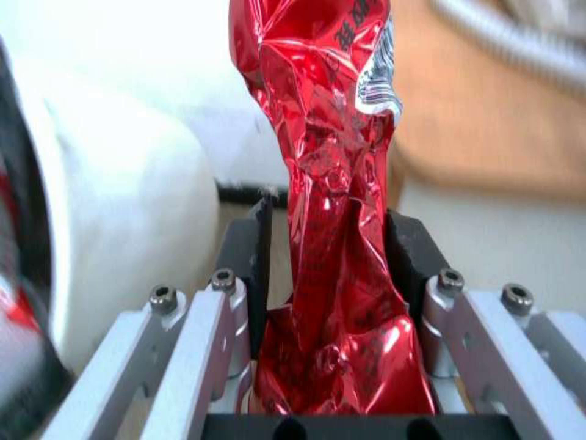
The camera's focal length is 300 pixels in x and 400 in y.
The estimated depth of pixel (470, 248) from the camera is 203 millimeters.
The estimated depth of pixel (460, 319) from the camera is 75 millimeters.
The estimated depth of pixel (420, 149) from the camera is 162 millimeters.
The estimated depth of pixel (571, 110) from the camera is 167 millimeters.
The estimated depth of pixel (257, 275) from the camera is 93 millimeters.
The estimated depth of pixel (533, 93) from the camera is 178 millimeters.
